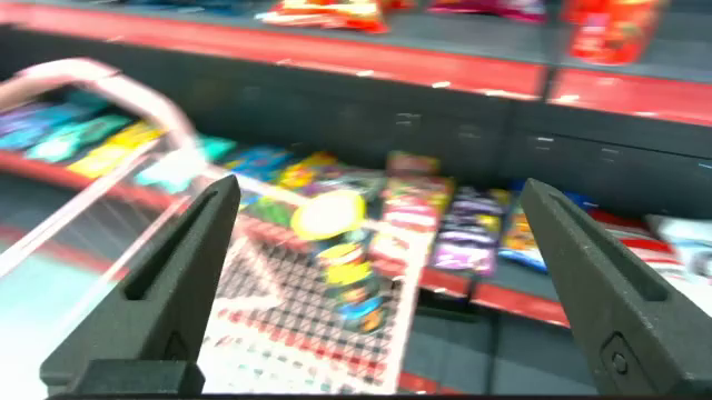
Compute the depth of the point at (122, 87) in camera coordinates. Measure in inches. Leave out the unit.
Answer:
20.0
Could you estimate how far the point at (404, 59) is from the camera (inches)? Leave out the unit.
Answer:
17.3
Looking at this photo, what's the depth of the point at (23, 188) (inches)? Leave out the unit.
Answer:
59.8
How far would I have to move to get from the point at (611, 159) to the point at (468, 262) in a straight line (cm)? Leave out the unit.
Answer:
38.1
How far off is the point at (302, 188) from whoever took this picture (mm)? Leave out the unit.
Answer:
826
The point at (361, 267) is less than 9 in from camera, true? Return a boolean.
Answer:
false
